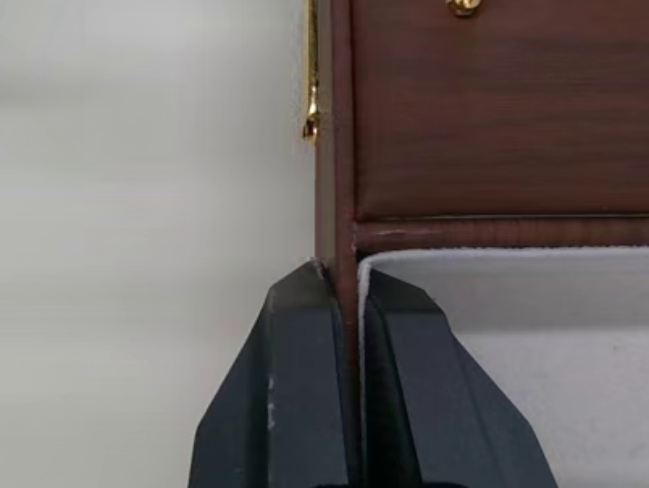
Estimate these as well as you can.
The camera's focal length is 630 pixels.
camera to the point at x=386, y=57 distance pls 9.5 cm
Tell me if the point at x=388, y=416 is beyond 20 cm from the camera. No
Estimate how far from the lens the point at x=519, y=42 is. 9.8 cm
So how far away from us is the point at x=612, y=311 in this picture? 10.3 cm
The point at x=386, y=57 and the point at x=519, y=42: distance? 2.1 cm
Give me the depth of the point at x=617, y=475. 10.6 cm
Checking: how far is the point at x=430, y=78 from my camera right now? 9.5 cm
